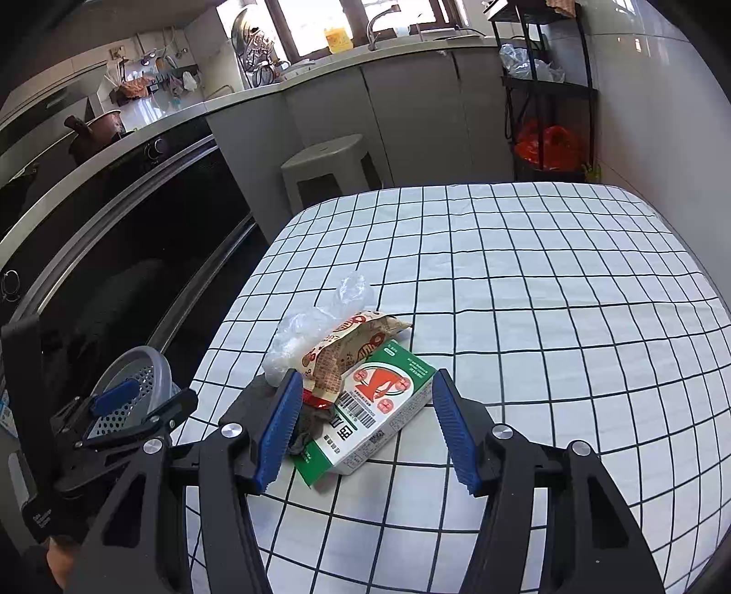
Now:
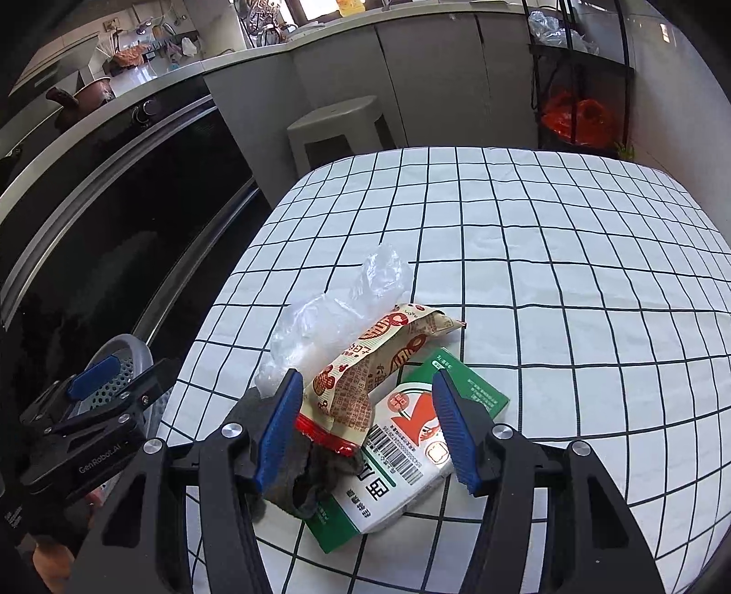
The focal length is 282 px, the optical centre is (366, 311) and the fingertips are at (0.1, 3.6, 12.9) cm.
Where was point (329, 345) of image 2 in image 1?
[313, 338]
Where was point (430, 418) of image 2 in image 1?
[382, 384]
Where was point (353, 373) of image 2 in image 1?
[328, 353]
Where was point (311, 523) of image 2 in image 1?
[297, 460]
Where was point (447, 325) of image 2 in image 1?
[397, 325]
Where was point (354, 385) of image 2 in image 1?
[329, 361]
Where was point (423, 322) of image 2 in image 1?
[379, 322]
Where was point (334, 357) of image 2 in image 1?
[316, 344]
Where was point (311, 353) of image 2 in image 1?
[301, 344]
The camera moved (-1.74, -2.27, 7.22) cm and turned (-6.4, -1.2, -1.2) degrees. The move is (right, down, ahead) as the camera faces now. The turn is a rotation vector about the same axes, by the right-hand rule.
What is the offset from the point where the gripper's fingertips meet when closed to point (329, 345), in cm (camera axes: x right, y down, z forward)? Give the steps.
Same point in image 1: (313, 338)
Lens distortion: small
Without the rotation = (313, 338) rotated by (6.4, 1.2, 1.2) degrees = (319, 305)
Shift in y = 305 - 345 = -40 px
Pixels from centre = 305 - 311 = -6 px
Depth = (focal length * move down - pixels from centre * move ahead) / shift = (282 * (-2.27) - (-6) * 7.22) / (-40) = (-640.14 - (-43.32)) / (-40) = -596.82 / (-40) = 14.9 cm
Right of the camera = (x - centre x) * depth / focal length = (329 - 366) * 14.9 / 282 = -2.0 cm
Down from the camera = (y - centre y) * depth / focal length = (345 - 311) * 14.9 / 282 = 1.8 cm
Offset = (right, down, depth) - fingertips = (-2.0, 1.8, 14.9) - (0.1, 3.6, 12.9) = (-2.1, -1.8, 2.0) cm
Would the fingertips close on that exact spot? no
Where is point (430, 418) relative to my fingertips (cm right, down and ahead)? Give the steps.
Same point in image 1: (382, 384)
Lens distortion: too large to triangulate
Estimated depth ~ 12.8 cm
Right of the camera ~ 3.1 cm
Down from the camera ~ 5.2 cm
Offset = (right, down, depth) - fingertips = (3.1, 5.2, 12.8) - (0.1, 3.6, 12.9) = (3.0, 1.6, -0.1) cm
Would the fingertips close on that exact spot? maybe
